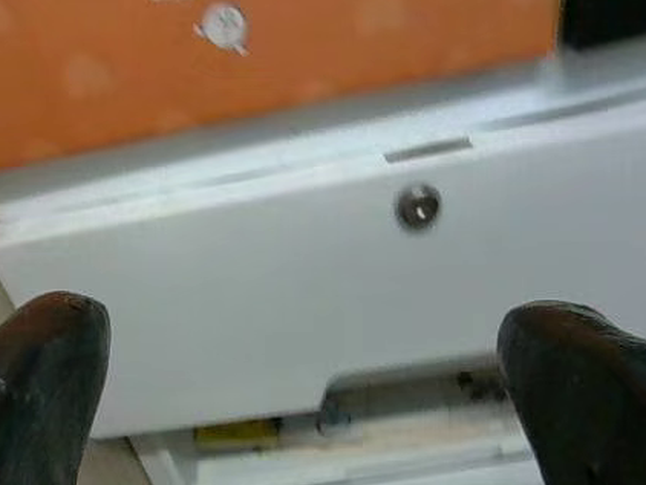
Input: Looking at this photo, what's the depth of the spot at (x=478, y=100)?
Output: Approx. 28.4 cm.
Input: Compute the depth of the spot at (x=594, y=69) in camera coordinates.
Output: Approx. 27.9 cm.
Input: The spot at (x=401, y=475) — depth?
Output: Approx. 44.8 cm.
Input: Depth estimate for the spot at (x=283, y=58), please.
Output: Approx. 25.8 cm.
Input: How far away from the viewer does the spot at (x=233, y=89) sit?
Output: Approx. 26.2 cm.
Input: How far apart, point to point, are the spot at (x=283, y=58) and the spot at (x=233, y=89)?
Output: Approx. 2.4 cm.
